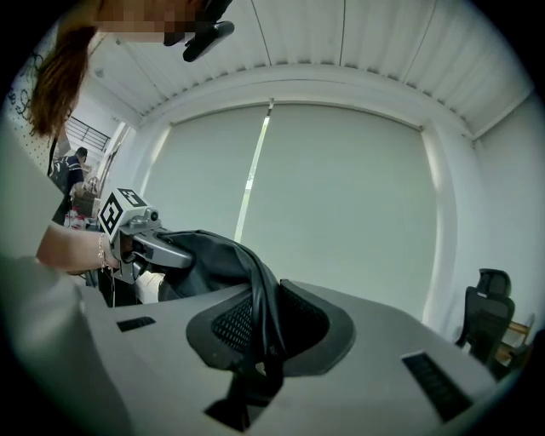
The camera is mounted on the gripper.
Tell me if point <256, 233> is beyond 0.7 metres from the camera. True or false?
true

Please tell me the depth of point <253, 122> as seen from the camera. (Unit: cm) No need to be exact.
113 centimetres

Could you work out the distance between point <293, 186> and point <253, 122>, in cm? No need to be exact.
83 centimetres

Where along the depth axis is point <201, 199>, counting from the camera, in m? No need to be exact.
1.08 metres

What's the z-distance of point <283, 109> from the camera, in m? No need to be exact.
1.10 metres

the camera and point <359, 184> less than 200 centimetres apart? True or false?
true

